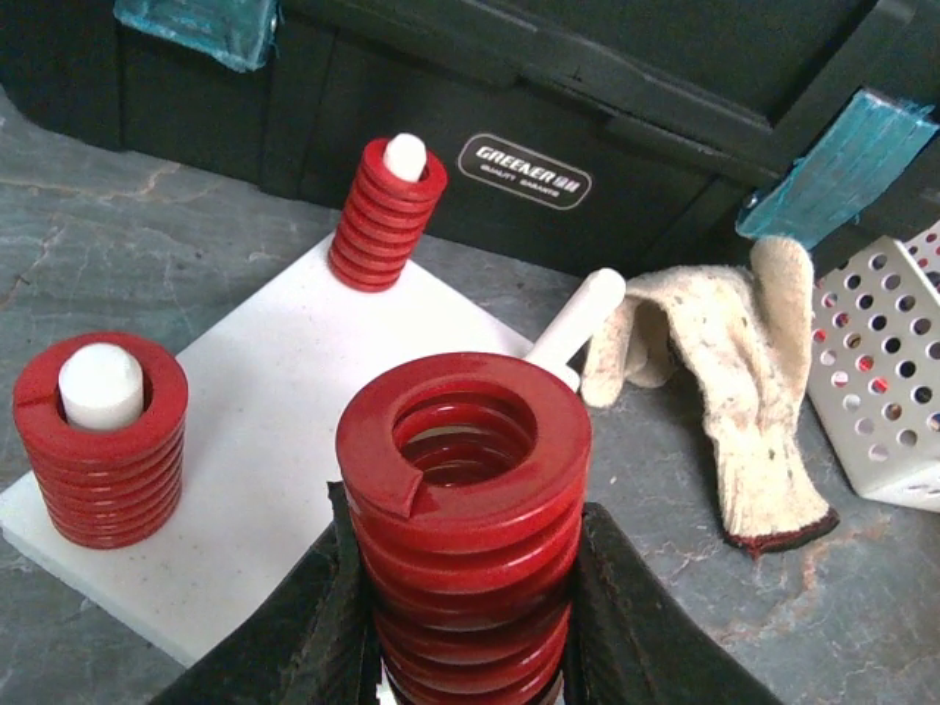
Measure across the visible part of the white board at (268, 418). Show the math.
Physical size ~ 16.1 cm
Edges: (84, 594), (424, 270)
Size in pixels = sqrt((424 - 84)**2 + (594 - 270)**2) = 470 px
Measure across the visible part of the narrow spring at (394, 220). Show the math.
Physical size ~ 2.9 cm
Edges: (345, 203), (422, 231)
Size in pixels = sqrt((422 - 345)**2 + (231 - 203)**2) = 82 px
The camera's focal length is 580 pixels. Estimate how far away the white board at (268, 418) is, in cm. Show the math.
Distance = focal length * physical size / size in pixels = 580 * 16.1 / 470 = 19.9 cm
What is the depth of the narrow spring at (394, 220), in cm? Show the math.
Distance = focal length * physical size / size in pixels = 580 * 2.9 / 82 = 20.5 cm
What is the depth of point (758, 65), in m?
0.211
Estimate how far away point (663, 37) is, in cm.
20.2
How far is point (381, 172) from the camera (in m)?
0.191
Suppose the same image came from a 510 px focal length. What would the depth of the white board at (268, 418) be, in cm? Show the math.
Distance = focal length * physical size / size in pixels = 510 * 16.1 / 470 = 17.5 cm
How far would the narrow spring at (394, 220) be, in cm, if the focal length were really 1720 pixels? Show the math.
Distance = focal length * physical size / size in pixels = 1720 * 2.9 / 82 = 60.8 cm
